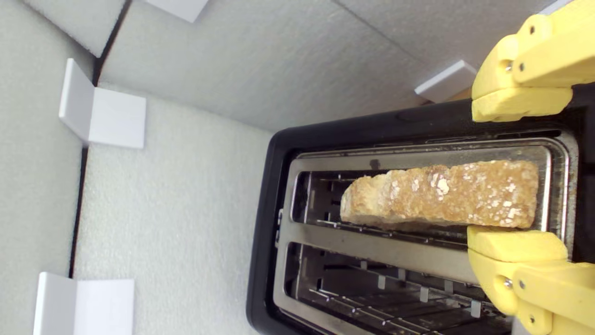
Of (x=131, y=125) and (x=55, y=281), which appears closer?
(x=55, y=281)

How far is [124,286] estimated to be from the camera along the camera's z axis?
1.235 feet

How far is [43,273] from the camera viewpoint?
0.30m

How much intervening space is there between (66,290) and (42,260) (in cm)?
4.0

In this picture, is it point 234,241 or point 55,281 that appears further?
point 234,241

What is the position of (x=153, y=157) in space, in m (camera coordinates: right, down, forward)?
(-0.173, -0.024, 0.447)

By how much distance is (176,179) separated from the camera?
1.499 ft

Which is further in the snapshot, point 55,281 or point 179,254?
point 179,254

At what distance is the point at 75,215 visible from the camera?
0.37m

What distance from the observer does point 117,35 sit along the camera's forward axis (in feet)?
1.22

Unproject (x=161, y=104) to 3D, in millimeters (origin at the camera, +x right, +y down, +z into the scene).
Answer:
(-172, -97, 475)

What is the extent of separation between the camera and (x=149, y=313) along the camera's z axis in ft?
1.27

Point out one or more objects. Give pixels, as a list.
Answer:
- bread [441,195]
- toaster [279,186]

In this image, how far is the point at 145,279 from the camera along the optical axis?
0.40m

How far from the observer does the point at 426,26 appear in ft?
1.23

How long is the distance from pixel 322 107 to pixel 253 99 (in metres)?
0.10

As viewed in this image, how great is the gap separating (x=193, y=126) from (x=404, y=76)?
297 mm

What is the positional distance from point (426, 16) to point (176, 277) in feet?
1.33
